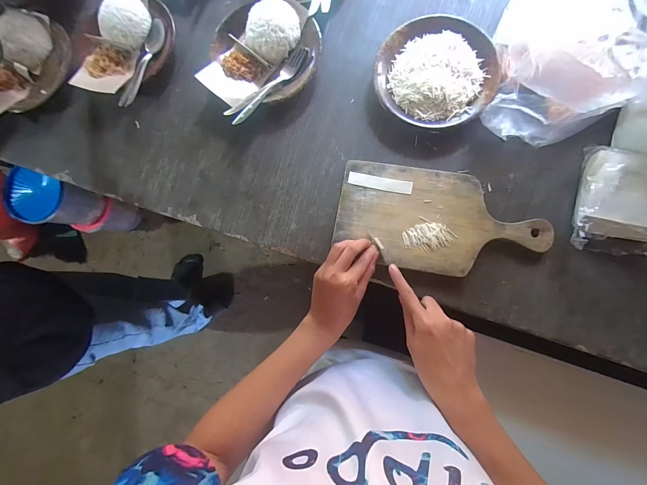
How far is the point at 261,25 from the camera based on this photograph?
47.3 cm

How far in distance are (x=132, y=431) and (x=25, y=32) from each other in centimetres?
185.5

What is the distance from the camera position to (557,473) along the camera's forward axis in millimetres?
584

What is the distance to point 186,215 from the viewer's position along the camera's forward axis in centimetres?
50.0

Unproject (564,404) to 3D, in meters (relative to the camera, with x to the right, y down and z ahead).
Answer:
(0.504, 0.338, 0.603)

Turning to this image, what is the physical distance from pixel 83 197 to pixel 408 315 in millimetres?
1467

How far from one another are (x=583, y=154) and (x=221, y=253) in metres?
1.475

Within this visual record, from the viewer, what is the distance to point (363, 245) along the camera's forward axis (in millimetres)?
416

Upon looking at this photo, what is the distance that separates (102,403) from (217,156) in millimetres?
1798

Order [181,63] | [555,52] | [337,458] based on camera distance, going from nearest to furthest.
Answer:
[337,458] → [555,52] → [181,63]

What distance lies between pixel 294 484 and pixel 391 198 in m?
0.372

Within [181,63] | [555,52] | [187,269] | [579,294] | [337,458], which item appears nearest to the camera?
[337,458]

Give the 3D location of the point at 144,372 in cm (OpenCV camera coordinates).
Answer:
(-94.6, 68.3, 149.7)

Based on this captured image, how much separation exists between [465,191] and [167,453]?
1.713ft

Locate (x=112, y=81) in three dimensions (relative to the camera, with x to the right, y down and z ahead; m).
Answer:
(-0.386, -0.296, 0.520)

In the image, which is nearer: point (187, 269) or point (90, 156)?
point (90, 156)

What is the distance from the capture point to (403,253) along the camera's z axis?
443 mm

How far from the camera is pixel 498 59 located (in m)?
0.454

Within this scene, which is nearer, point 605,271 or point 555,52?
point 555,52

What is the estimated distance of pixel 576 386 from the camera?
0.600 m

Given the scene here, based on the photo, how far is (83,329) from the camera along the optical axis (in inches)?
27.66

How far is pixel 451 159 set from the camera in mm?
468
